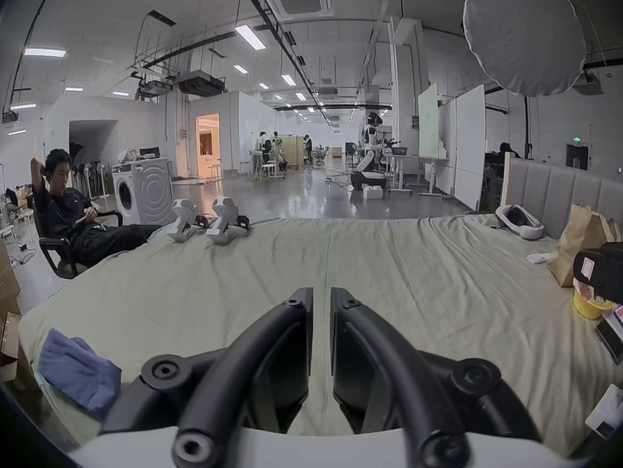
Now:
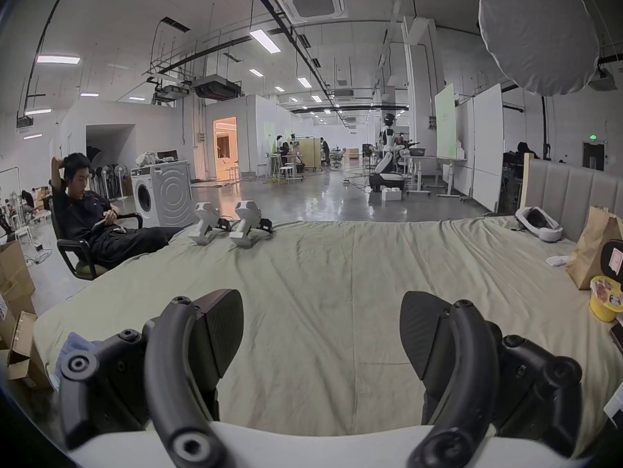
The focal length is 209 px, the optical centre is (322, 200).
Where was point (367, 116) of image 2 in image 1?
[350, 114]
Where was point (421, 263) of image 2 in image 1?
[398, 260]
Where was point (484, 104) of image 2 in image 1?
[467, 105]
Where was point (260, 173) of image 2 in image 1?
[242, 171]
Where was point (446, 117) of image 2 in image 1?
[429, 116]
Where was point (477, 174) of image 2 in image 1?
[459, 173]
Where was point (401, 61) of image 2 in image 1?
[386, 60]
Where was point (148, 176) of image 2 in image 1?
[129, 173]
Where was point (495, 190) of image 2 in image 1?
[477, 189]
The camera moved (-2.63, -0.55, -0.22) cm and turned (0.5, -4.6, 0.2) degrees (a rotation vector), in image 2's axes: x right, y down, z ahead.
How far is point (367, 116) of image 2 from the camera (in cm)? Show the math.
Same point in image 1: (350, 114)
Lens distortion: small
With the camera's turn undone = (350, 114) rotated by (-0.5, 4.6, -0.2) degrees = (367, 115)
Disparity in y = 115 − 116 = -1 px, too small to triangulate
Estimated depth ≈ 665.2 cm
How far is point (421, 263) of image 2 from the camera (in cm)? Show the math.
Same point in image 1: (398, 260)
Lens distortion: too large to triangulate
Estimated depth ≈ 61.0 cm
